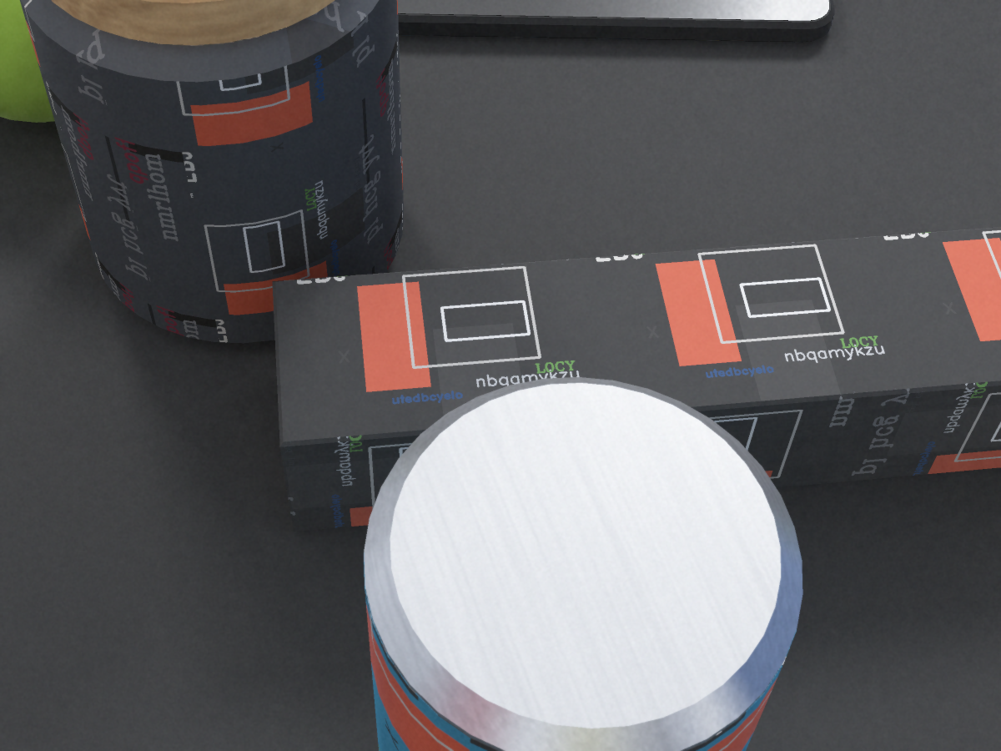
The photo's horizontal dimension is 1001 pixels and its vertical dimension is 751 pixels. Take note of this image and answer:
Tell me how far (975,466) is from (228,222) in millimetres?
192

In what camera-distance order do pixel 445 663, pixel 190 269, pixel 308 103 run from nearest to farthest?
pixel 445 663 < pixel 308 103 < pixel 190 269

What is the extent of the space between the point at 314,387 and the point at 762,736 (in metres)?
0.127

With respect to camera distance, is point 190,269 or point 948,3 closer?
point 190,269

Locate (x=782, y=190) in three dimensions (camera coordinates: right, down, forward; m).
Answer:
(0.081, -0.053, 0.432)

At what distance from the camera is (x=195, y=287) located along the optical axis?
36.9cm

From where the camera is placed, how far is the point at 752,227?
42.4 cm

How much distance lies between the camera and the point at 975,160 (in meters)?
0.442

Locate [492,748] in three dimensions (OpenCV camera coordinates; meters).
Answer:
(-0.001, 0.052, 0.210)

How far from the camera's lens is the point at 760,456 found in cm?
36.0

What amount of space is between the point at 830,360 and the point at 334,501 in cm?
11.9

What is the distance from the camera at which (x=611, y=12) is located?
0.462 m

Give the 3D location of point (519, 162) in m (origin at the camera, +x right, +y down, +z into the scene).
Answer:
(0.005, -0.061, 0.435)

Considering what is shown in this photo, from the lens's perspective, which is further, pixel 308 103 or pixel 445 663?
pixel 308 103

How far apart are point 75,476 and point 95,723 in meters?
0.065

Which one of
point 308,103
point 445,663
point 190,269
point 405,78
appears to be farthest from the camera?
point 405,78

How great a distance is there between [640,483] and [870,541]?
154 mm

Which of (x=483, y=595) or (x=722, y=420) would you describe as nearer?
(x=483, y=595)

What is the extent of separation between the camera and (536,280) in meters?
0.360

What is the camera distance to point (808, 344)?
35.1cm

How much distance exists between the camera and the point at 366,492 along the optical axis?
0.351 meters

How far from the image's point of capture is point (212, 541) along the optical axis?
36.0cm

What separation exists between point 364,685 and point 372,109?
0.432ft
